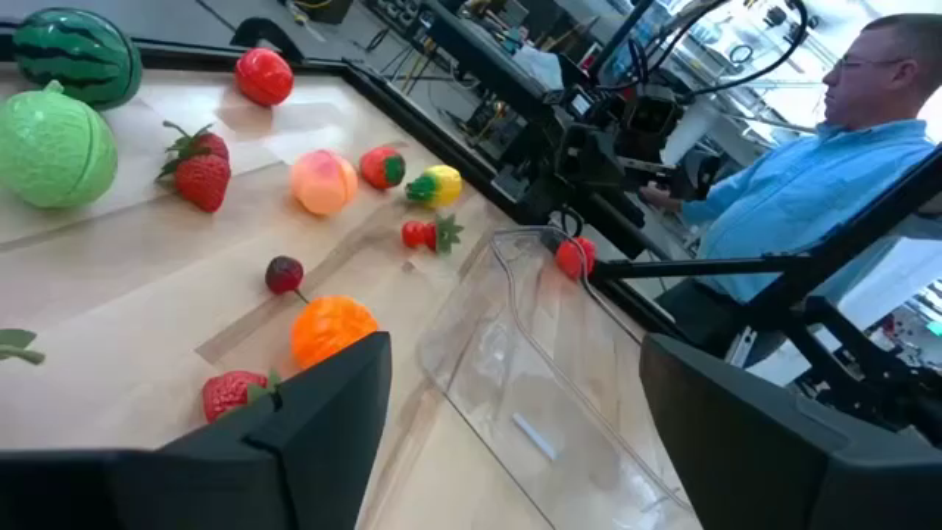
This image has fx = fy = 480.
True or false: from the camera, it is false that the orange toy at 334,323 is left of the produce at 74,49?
true
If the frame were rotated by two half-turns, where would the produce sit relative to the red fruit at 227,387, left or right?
left
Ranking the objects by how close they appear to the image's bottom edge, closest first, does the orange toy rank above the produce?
yes
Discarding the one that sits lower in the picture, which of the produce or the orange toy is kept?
the produce
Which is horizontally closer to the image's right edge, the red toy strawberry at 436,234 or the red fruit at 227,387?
the red toy strawberry
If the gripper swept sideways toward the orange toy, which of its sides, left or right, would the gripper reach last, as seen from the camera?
left
